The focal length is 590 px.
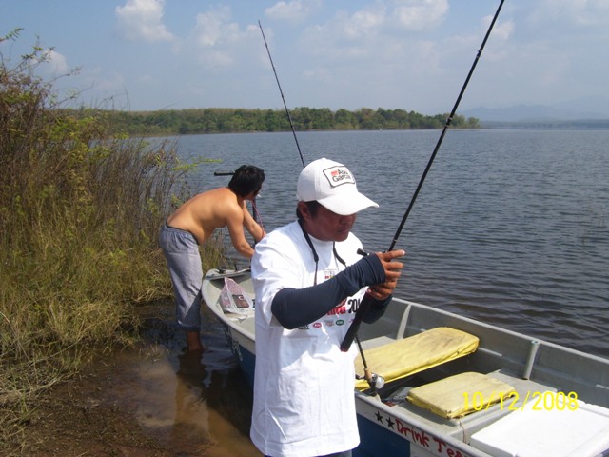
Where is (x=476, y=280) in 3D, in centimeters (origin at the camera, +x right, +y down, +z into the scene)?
(269, 81, 925)

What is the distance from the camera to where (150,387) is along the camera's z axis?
5238 millimetres

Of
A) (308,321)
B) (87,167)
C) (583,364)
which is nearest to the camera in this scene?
(308,321)

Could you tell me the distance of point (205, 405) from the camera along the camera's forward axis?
5.09m

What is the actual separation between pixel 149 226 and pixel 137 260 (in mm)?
1032

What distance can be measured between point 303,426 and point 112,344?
4296 mm

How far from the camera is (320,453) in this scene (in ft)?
7.17

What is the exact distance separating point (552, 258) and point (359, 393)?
25.3 ft

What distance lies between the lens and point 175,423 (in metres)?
4.70

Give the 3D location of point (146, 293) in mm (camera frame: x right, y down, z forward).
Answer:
(-1941, 798, 7238)

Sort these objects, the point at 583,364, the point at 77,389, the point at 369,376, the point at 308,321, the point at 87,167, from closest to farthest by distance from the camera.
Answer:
1. the point at 308,321
2. the point at 369,376
3. the point at 583,364
4. the point at 77,389
5. the point at 87,167

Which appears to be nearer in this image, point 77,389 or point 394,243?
point 394,243

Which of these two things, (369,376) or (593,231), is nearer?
(369,376)

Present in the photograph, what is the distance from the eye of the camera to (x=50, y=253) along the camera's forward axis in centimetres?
600

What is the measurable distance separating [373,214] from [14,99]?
31.4 feet

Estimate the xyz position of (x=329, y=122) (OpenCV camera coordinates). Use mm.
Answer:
(2605, -10959, 61031)

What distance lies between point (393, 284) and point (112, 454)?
2834mm

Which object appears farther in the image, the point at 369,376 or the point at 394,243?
the point at 369,376

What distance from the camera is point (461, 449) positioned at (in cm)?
309

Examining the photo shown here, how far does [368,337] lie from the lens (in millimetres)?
5676

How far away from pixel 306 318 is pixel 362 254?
551 millimetres

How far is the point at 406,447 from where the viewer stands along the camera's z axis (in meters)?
3.56

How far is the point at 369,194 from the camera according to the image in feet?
56.6
